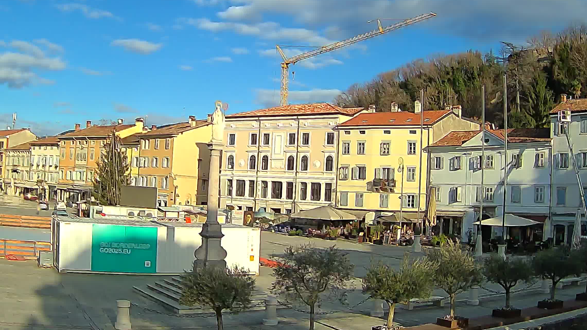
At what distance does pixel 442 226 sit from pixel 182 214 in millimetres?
23402

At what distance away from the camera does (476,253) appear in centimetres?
4245

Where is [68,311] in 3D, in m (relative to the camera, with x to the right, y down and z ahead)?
(-7.38, 4.80, 22.28)

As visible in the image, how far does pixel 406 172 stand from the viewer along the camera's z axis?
62.2m

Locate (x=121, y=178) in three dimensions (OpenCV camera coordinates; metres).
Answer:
(-15.90, 1.29, 62.41)

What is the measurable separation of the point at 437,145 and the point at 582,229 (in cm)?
1435

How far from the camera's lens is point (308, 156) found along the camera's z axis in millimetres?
67894

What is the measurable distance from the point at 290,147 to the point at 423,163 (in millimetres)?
14234

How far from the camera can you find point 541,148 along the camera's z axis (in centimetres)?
5307

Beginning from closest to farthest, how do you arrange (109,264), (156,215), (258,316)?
(258,316) < (109,264) < (156,215)

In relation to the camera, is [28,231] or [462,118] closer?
[28,231]

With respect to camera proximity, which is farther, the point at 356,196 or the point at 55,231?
the point at 356,196

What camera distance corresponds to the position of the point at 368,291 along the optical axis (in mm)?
19374

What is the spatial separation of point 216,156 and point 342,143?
41516 millimetres

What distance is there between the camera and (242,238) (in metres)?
32.5

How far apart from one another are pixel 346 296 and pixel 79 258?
13.0m

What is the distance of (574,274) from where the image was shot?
83.6 ft

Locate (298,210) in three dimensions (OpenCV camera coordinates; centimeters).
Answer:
(41, 447, 6792)

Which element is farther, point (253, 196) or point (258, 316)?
point (253, 196)

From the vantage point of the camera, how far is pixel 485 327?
20.7 metres

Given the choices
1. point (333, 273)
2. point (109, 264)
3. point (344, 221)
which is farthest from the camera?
point (344, 221)

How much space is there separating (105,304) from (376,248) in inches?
1092

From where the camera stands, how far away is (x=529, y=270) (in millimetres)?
23092
